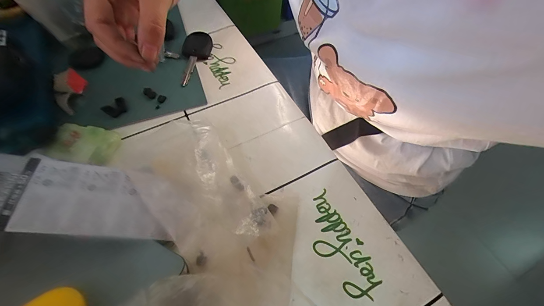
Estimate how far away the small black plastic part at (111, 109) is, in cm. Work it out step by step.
Opposite edges: (103, 112), (124, 99)
True size: about 2.4 cm
Apparent size = sqrt((124 - 103)^2 + (112 - 99)^2) = 25 px
Focal length: about 260 px
Depth = focal length * true size / apparent size = 260 * 2.4 / 25 = 25.0 cm
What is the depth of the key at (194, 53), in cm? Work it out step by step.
Opposite edges: (202, 31), (184, 87)
True size: about 6.6 cm
Apparent size = sqrt((202 - 184)^2 + (87 - 31)^2) = 59 px
Depth = focal length * true size / apparent size = 260 * 6.6 / 59 = 29.1 cm
